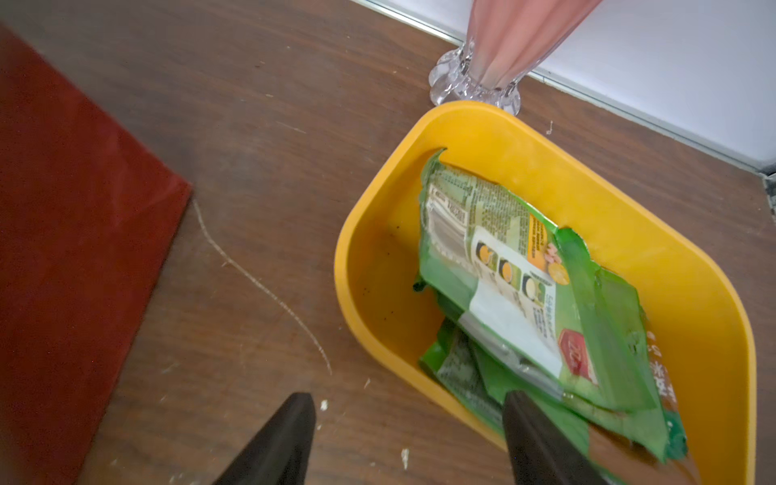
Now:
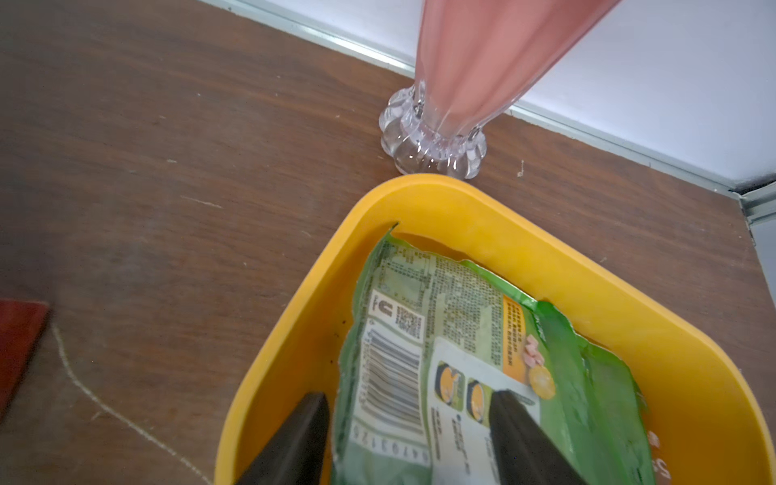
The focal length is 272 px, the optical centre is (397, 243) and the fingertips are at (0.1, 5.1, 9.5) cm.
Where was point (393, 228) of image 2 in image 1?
[443, 151]
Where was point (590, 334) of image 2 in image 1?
[602, 262]
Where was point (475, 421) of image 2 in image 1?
[505, 281]
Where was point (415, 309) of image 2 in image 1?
[460, 206]
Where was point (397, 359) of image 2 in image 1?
[450, 227]
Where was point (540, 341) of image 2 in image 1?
[558, 250]
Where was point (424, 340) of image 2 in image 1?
[468, 225]
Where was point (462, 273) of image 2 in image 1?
[497, 190]
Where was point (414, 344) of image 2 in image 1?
[460, 225]
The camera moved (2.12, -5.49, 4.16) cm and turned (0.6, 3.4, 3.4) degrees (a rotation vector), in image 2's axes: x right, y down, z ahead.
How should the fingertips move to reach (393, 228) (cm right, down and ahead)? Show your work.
Same point in image 1: (443, 151)
Lens distortion: small, but non-square pixels can throw off triangulation
Depth: about 16.7 cm
Right of the camera = (x - centre x) * depth / focal length = (393 - 397) * 16.7 / 272 = -0.2 cm
Down from the camera = (y - centre y) * depth / focal length = (228 - 243) * 16.7 / 272 = -0.9 cm
From the fingertips = (right, down, depth) - fingertips = (-0.2, -0.9, 16.7) - (0.1, 5.1, 9.5) = (-0.3, -6.0, 7.2) cm
Would the fingertips close on that exact spot? no
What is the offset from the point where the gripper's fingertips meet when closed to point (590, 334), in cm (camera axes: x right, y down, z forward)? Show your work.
Same point in image 1: (602, 262)
Lens distortion: small
Without the rotation = (602, 262) rotated by (-0.6, -3.4, -3.4) degrees = (579, 253)
Shift in y = 253 - 334 = -81 px
Pixels from centre = 253 - 243 = 10 px
Depth = (focal length * move down - pixels from centre * move ahead) / shift = (272 * (-5.49) - 10 * 4.16) / (-81) = (-1493.28 - 41.6) / (-81) = -1534.88 / (-81) = 18.9 cm
Right of the camera: about 13.4 cm
Down from the camera: about 5.9 cm
From the fingertips = (right, down, depth) - fingertips = (13.4, 5.9, 18.9) - (0.1, 5.1, 9.5) = (13.3, 0.8, 9.4) cm
Would the fingertips close on that exact spot? no
